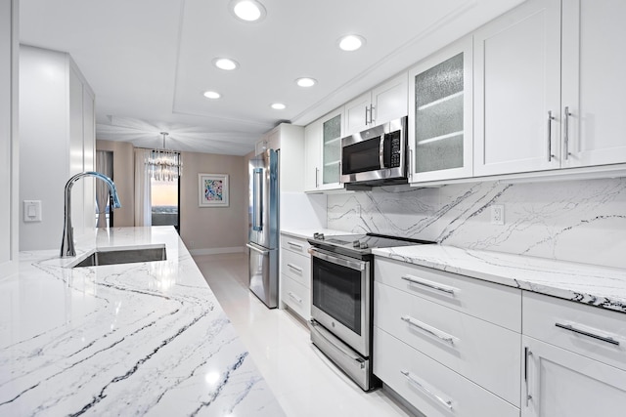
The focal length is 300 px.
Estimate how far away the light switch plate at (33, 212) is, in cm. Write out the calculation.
Opposite edges: (32, 200), (32, 222)
Actual span ≈ 14.0 cm
Span in pixels = 222 - 200 = 22 px
Depth = focal length · actual span / span in pixels = 300 · 14.0 / 22 = 190.9 cm
